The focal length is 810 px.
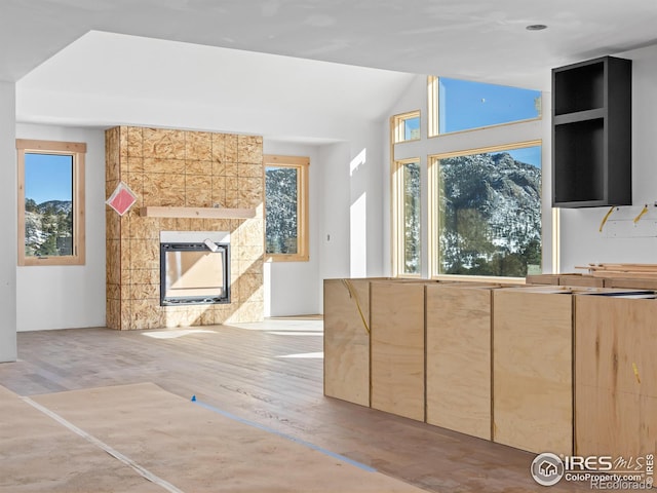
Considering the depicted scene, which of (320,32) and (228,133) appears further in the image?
(228,133)

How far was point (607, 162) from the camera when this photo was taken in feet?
20.3

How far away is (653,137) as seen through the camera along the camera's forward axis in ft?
20.1

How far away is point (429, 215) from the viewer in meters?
10.5

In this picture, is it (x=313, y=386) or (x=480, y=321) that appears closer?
(x=480, y=321)

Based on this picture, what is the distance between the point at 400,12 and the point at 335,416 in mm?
2552

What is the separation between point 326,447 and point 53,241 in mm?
6772

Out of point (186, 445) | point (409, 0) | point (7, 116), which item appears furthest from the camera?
point (7, 116)

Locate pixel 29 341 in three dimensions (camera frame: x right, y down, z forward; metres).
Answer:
(-3.18, 1.01, 8.58)

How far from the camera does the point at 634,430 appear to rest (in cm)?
349

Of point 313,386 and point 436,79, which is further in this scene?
point 436,79

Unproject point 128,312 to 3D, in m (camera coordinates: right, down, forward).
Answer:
(-2.40, 0.80, 9.71)

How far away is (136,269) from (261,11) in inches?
208

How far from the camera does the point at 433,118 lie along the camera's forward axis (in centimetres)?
1039

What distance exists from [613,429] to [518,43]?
10.8 ft

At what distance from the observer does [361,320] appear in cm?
514

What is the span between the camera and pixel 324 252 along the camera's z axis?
11.6 meters

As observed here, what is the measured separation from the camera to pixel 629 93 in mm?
6254

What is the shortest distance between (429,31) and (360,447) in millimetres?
2983

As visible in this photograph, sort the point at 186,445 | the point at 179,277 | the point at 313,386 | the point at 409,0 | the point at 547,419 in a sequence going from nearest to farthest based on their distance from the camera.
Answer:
the point at 186,445 → the point at 547,419 → the point at 409,0 → the point at 313,386 → the point at 179,277

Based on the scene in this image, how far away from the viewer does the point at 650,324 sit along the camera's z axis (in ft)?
11.3

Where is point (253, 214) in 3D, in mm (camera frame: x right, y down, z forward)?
(-974, -417, 10430)

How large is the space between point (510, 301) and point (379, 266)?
23.5 ft
